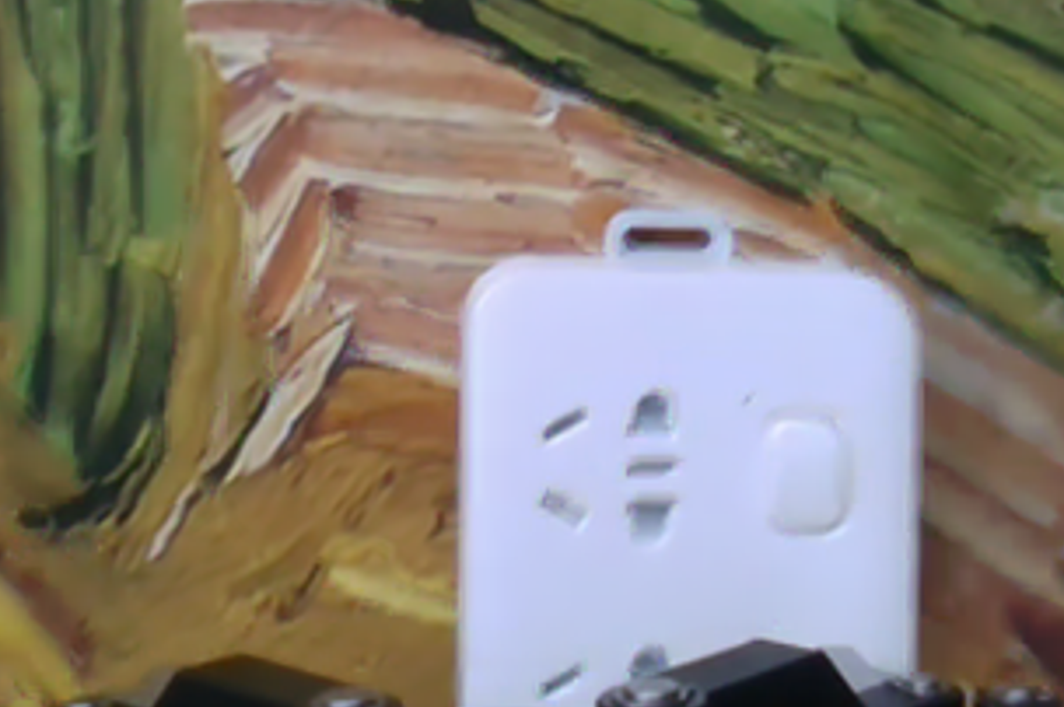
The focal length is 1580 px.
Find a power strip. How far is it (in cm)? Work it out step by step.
Position in the image: (694, 379)
Opposite edges: (463, 463), (918, 463)
Apparent span = 918 - 463 = 455 px
True span ≈ 7.6 cm
Distance = focal length · true span / apparent span = 1580 · 7.6 / 455 = 26.4 cm
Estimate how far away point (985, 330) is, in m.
0.290
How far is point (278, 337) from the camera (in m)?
0.284
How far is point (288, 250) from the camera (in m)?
0.283
